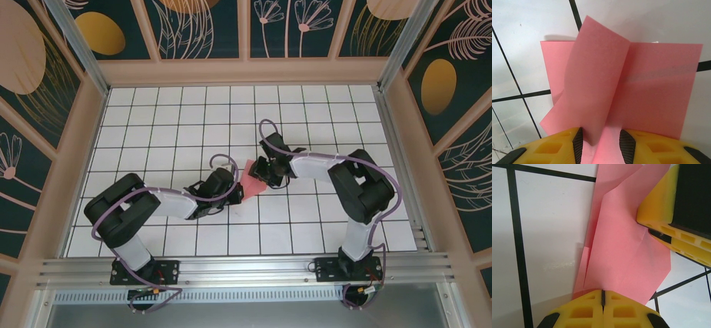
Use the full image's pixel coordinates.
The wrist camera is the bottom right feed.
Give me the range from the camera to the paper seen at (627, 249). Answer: Approx. 11.2 cm
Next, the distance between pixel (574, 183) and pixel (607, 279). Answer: Approx. 7.0 cm
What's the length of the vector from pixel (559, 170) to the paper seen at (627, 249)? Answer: Approx. 7.4 cm
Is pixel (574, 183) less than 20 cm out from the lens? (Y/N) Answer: Y
